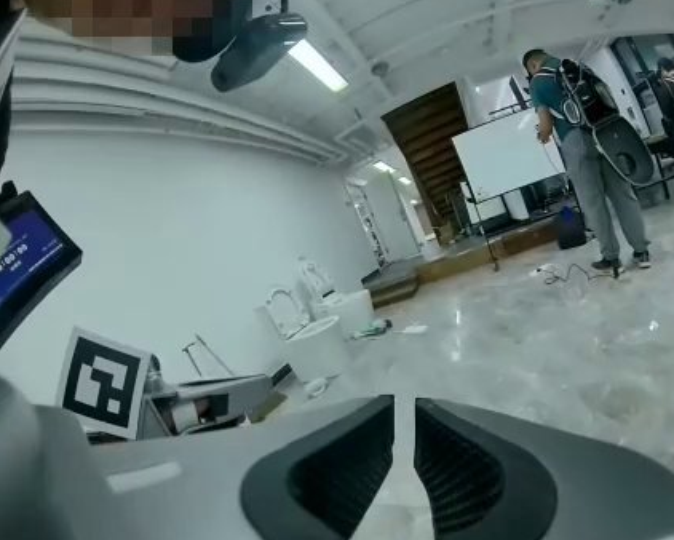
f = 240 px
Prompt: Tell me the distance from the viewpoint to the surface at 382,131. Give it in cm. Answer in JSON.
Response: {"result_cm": 384}

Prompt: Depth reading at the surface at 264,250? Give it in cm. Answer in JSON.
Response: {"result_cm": 266}

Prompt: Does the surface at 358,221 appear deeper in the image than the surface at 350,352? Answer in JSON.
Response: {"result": true}

